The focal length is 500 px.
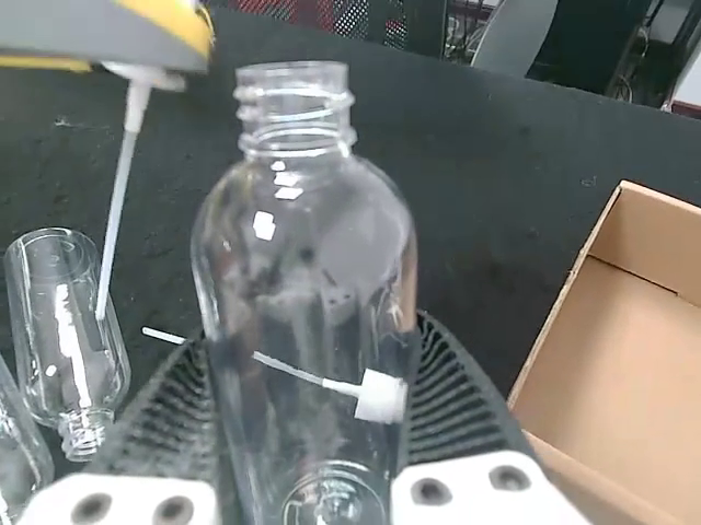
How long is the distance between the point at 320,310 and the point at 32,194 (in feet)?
0.919

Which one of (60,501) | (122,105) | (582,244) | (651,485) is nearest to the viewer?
(60,501)

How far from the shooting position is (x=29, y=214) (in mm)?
306

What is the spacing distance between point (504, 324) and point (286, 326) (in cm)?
16.0

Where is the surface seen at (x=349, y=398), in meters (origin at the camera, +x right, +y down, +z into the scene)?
(0.001, 0.037, 0.127)

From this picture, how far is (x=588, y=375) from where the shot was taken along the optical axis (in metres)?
0.228

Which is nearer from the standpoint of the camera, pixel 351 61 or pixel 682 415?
pixel 682 415

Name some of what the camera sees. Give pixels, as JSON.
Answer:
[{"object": "clear bottle", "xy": [308, 252]}]

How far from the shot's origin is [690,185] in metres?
0.311

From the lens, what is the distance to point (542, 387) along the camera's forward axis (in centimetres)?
22.4

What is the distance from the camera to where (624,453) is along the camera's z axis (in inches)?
8.10

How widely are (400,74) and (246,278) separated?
327 mm

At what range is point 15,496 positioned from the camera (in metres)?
0.195

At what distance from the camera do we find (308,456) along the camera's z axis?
12.9 centimetres

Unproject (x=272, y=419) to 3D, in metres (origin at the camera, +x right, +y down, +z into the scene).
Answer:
(-0.018, 0.042, 0.127)

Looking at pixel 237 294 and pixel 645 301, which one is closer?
pixel 237 294

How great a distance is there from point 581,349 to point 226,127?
272 millimetres

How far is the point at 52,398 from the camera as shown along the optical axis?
0.212 m
